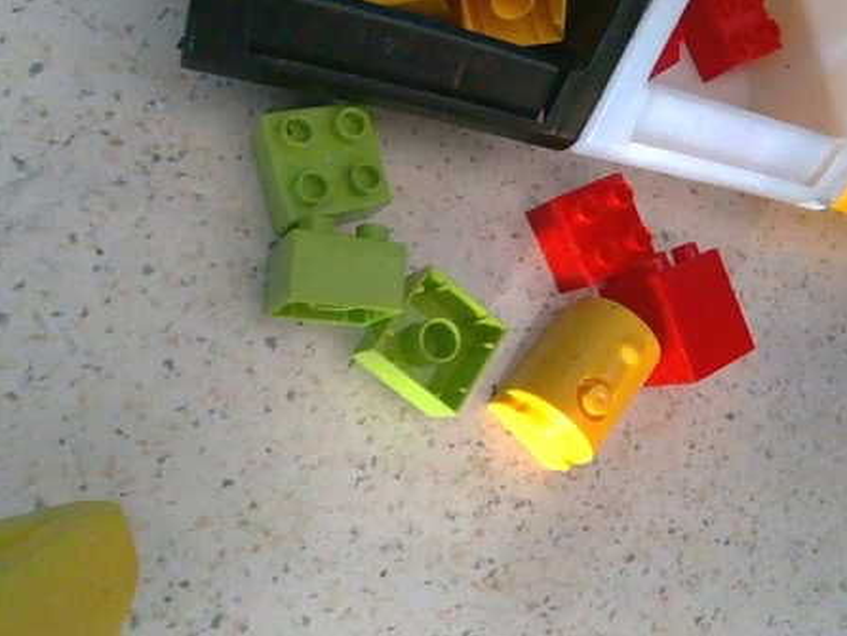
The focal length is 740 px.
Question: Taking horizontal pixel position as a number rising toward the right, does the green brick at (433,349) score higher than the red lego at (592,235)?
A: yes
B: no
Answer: B: no

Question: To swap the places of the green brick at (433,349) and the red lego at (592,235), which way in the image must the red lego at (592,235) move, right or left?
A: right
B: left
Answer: B: left

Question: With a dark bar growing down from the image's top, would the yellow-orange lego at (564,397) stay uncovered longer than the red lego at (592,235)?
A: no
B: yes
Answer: B: yes

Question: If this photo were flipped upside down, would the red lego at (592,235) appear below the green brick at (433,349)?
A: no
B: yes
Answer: B: yes

